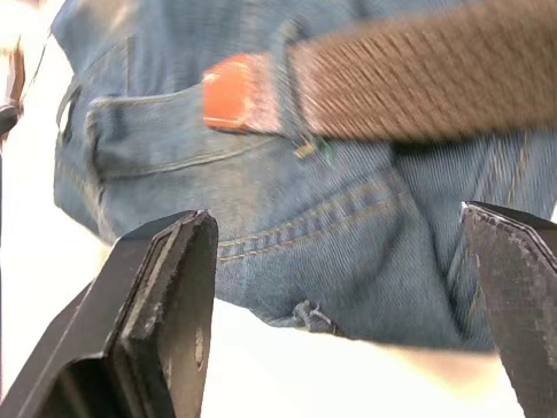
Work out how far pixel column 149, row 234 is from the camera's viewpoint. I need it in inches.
~3.1 in

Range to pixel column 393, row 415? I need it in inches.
~6.5 in

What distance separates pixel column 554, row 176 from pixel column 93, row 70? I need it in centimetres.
~27.0 cm

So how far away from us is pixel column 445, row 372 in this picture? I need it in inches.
~5.8 in

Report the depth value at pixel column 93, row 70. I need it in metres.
~0.292 m

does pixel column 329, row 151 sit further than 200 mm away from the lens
no

